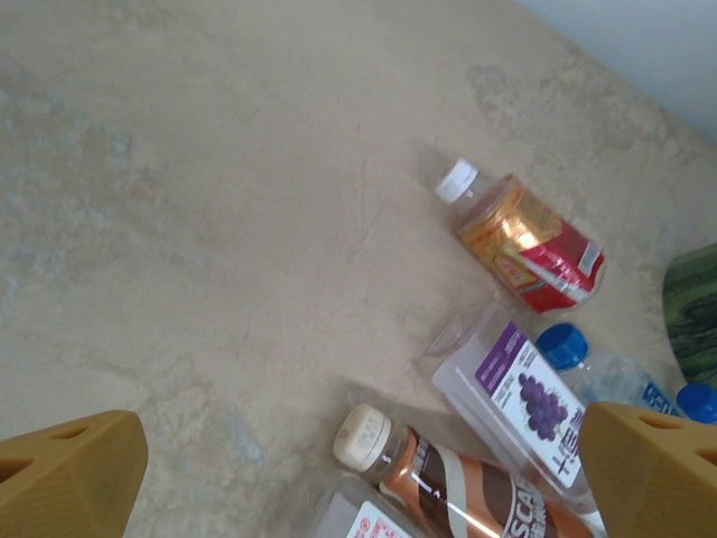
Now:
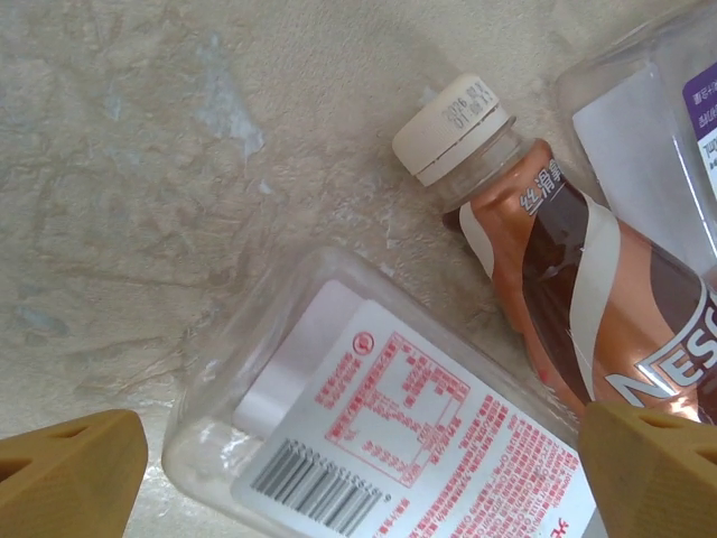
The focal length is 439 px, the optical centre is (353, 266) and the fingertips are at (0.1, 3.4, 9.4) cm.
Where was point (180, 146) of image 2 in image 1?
[223, 476]
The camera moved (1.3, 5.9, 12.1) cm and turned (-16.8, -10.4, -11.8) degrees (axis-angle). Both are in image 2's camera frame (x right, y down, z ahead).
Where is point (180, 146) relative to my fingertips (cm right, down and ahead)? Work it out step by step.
In image 1: (223, 476)
Lens distortion: small
Without the rotation = (223, 476) rotated by (16.8, 10.4, 11.8) degrees = (290, 310)
Shift in y = 310 - 146 = 164 px
Pixels from centre = 310 - 266 = 44 px
Depth = (focal length × move down - pixels from centre × move ahead) / shift = (439 × 5.9 - 44 × 12.1) / 164 = (2590.1 - 532.4) / 164 = 2057.7 / 164 = 12.5 cm
Right of the camera = (x - centre x) × depth / focal length = (180 - 353) × 12.5 / 439 = -4.9 cm
Down from the camera = (y - centre y) × depth / focal length = (146 - 266) × 12.5 / 439 = -3.4 cm
Offset = (right, down, depth) - fingertips = (-4.9, -3.4, 12.5) - (0.1, 3.4, 9.4) = (-5.0, -6.8, 3.1) cm
Between the fingers? no
